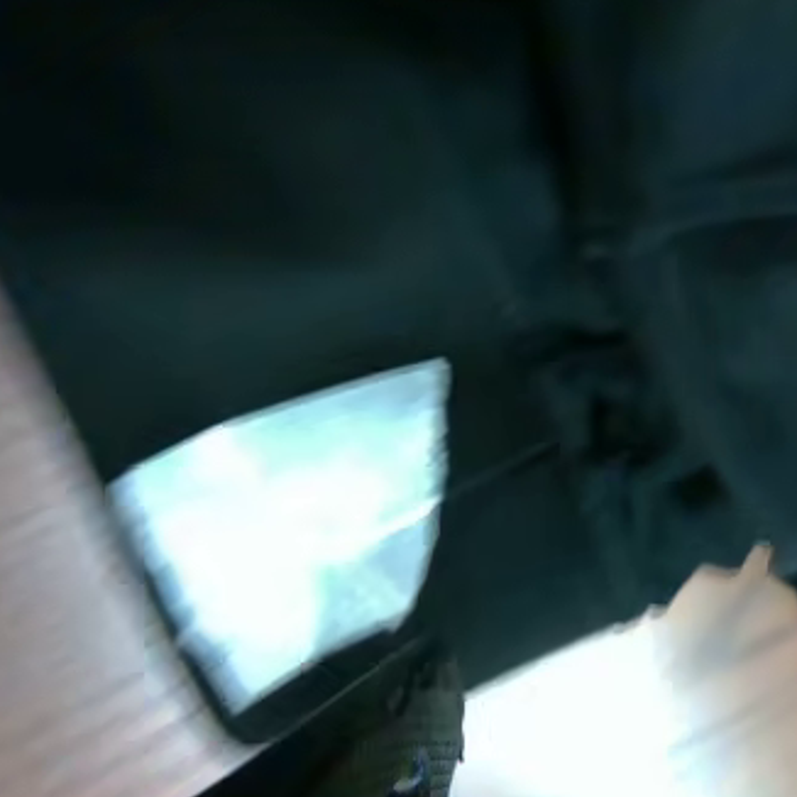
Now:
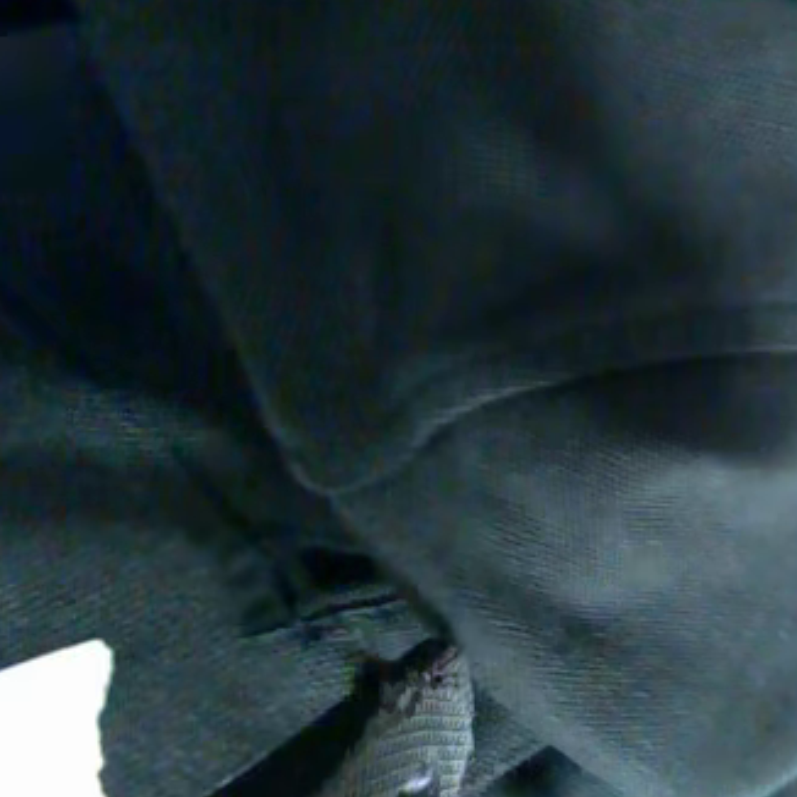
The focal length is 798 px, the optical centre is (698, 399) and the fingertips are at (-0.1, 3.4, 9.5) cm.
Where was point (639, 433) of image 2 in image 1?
[775, 255]
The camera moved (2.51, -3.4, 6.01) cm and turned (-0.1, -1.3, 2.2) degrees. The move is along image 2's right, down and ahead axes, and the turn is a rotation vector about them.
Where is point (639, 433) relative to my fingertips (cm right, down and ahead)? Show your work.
Match in image 1: (775, 255)
Lens distortion: small
Corrected for the turn = (775, 255) rotated by (0.1, 1.3, -2.2) degrees = (788, 250)
Parallax in y = 250 − 433 = -183 px
Pixels from centre = 250 − 399 = -149 px
Depth = (focal length × move down − pixels from centre × move ahead) ÷ parallax = (798 × (-3.4) − (-149) × 6.01) ÷ (-183) = (-2713.2 − (-895.49)) ÷ (-183) = -1817.71 ÷ (-183) = 9.9 cm
Right of the camera = (x − centre x) × depth ÷ focal length = (639 − 698) × 9.9 ÷ 798 = -0.7 cm
Down from the camera = (y − centre y) × depth ÷ focal length = (433 − 399) × 9.9 ÷ 798 = 0.4 cm
From the fingertips = (right, down, depth) − fingertips = (-0.7, 0.4, 9.9) − (-0.1, 3.4, 9.5) = (-0.6, -3.0, 0.4) cm
Between the fingers? no
